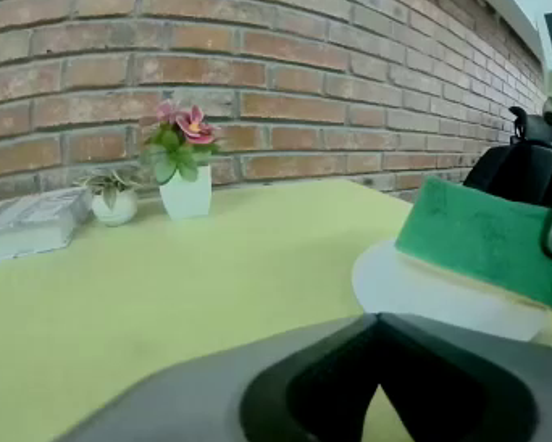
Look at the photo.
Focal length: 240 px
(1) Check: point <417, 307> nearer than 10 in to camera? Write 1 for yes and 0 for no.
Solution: 1
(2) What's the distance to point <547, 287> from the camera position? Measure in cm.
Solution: 9.0 cm
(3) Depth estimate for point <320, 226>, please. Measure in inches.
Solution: 12.1 in
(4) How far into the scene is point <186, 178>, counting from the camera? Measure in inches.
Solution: 11.7 in
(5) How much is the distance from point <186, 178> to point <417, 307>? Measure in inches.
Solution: 10.8 in
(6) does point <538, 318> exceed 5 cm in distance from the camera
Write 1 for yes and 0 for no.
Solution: 1
